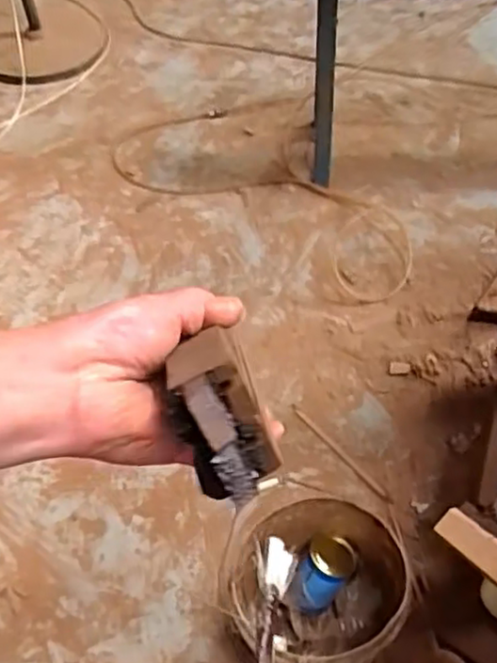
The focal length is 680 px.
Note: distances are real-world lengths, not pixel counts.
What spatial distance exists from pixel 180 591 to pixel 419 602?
1.428ft

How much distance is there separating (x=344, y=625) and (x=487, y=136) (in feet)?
4.898

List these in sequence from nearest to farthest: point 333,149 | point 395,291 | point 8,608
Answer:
point 8,608
point 395,291
point 333,149

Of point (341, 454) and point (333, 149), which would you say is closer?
point (341, 454)

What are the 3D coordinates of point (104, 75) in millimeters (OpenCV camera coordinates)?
(-423, -757, 2186)

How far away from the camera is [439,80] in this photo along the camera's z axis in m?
2.142

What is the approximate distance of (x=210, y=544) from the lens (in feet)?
4.171

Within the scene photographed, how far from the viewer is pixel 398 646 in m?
1.092

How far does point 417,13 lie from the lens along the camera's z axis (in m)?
2.347

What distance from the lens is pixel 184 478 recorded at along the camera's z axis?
53.02 inches

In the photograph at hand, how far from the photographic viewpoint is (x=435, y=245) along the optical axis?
170.4 cm

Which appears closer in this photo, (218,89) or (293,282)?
(293,282)

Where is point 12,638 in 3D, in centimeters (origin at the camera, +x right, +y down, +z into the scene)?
(-40.8, 53.4, 118.4)

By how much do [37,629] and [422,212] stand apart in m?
1.300

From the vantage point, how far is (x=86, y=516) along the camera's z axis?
130.0cm

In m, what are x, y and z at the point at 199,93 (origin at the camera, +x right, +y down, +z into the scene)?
(-0.139, -0.700, 2.134)

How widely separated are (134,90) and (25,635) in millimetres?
1553

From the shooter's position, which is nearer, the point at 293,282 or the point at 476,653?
the point at 476,653

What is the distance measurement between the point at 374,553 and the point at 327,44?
1290 millimetres

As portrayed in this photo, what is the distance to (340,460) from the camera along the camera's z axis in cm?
132.3

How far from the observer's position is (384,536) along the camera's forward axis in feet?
3.296

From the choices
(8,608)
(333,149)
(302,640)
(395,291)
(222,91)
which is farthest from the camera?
(222,91)

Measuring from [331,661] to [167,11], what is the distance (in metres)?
2.201
